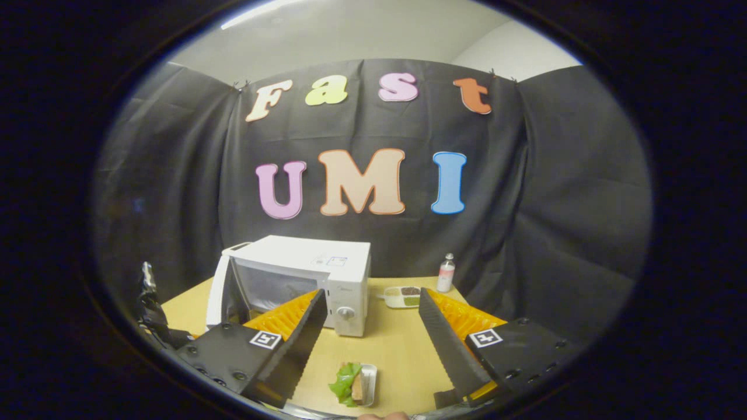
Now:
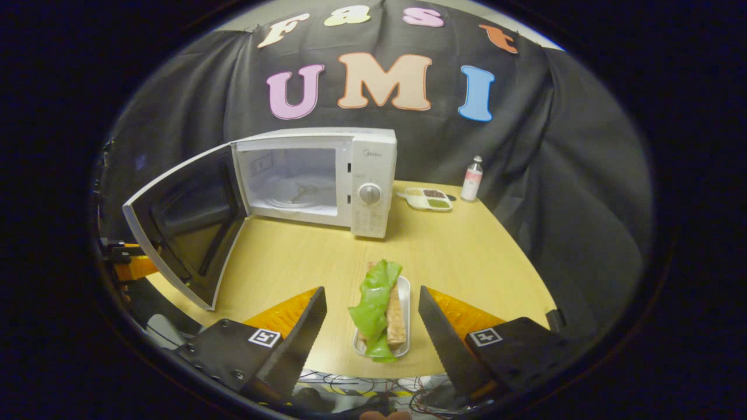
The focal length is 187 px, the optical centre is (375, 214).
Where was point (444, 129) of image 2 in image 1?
[419, 228]
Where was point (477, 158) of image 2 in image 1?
[449, 256]
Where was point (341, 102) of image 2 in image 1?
[323, 210]
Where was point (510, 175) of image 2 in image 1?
[488, 254]
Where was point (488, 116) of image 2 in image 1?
[460, 207]
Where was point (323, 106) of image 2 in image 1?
[308, 210]
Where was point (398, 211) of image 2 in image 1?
[377, 310]
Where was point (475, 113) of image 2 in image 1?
[447, 207]
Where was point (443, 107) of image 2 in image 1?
[417, 205]
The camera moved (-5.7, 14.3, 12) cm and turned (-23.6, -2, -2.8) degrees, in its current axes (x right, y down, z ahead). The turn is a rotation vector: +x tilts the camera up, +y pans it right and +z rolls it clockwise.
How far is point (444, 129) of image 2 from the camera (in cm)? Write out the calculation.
In image 1: (419, 228)
Lens distortion: too large to triangulate
Depth by eye ~ 65.7 cm
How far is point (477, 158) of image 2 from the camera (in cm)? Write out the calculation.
In image 1: (449, 256)
Lens distortion: too large to triangulate
Depth by eye ~ 58.9 cm
